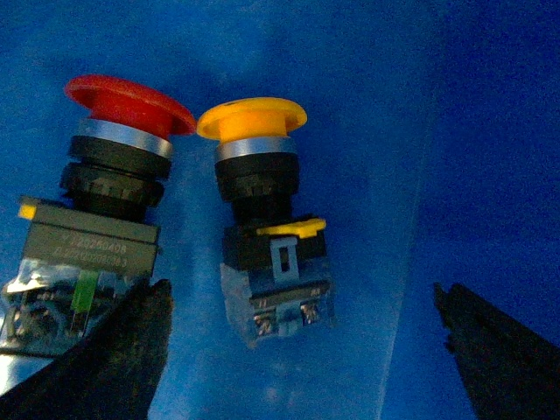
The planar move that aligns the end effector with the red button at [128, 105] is 2.3 inches to the left and 1.7 inches up.
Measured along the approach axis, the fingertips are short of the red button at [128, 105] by 1.5 inches.
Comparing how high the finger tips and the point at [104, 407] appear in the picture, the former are higher.
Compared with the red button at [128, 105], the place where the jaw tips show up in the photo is lower.
